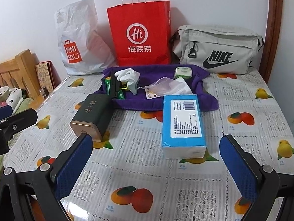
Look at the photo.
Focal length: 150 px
How wide is the tissue pack at <182, 123> where the fingers would close on it? -> 9 cm wide.
the depth at the tissue pack at <182, 123>? -> Roughly 32 cm.
